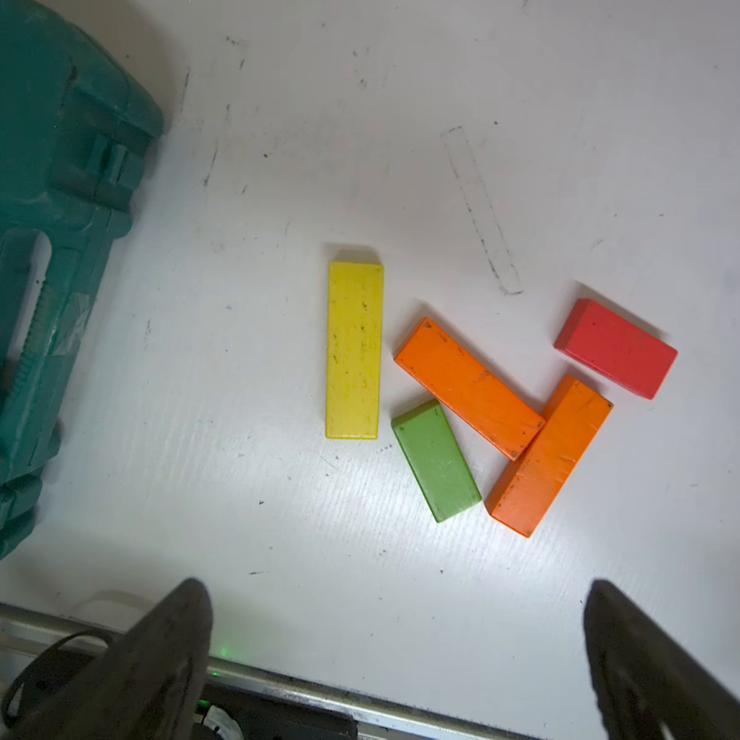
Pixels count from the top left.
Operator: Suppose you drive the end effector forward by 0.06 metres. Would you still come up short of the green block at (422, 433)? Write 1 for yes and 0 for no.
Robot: 1
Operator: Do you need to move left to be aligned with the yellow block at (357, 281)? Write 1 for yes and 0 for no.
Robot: 1
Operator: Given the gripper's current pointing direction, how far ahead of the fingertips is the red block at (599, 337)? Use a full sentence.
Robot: Ignoring sideways offset, the red block at (599, 337) is ahead of the fingertips along the gripper's axis by 0.146 metres.
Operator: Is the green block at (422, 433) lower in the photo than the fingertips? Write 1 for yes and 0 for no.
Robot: 0.
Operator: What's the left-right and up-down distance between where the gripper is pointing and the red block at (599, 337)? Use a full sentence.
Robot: Lining the jaws up with the red block at (599, 337) requires a translation of 0.110 metres right and 0.001 metres up.
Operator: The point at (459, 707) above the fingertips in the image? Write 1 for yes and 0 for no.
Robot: 0.
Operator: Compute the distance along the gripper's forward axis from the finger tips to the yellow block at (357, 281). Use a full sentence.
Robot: Along the tool axis, the yellow block at (357, 281) sits beyond the tool tip by 0.148 metres.
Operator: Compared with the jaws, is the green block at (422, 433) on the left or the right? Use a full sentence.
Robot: Relative to the end effector, the green block at (422, 433) falls on the right.
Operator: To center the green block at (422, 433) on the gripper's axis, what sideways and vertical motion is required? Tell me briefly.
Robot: Move 0.014 metres right and 0.045 metres down.
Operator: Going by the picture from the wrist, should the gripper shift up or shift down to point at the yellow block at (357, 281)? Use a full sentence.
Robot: For the jaws to point directly at the yellow block at (357, 281), the camera frame direction is up.
